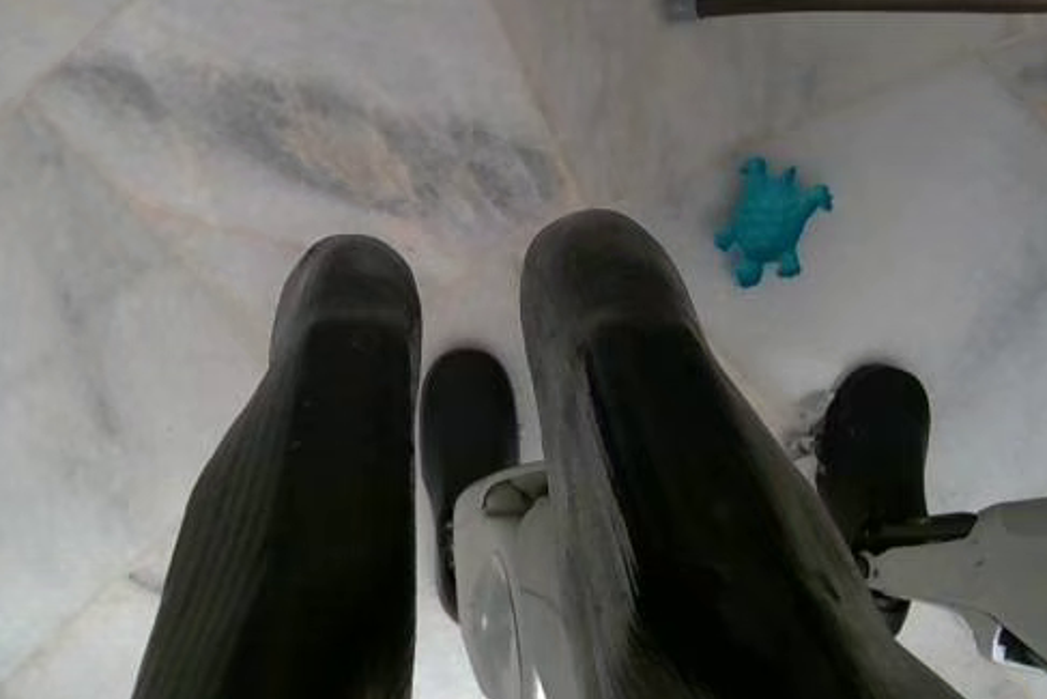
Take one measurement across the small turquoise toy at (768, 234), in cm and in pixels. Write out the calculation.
Real size ≈ 9.2 cm
Edges: (751, 285), (792, 167)
Size in the image = √((792 - 751)² + (285 - 167)²) = 125 px
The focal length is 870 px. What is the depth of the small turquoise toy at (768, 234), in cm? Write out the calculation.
Depth = focal length · real size / size in the image = 870 · 9.2 / 125 = 64.0 cm
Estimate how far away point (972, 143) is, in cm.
65.6
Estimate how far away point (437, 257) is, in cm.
65.7
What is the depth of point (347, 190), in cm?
66.0
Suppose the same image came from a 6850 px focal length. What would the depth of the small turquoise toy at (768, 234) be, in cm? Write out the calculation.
Depth = focal length · real size / size in the image = 6850 · 9.2 / 125 = 504.2 cm
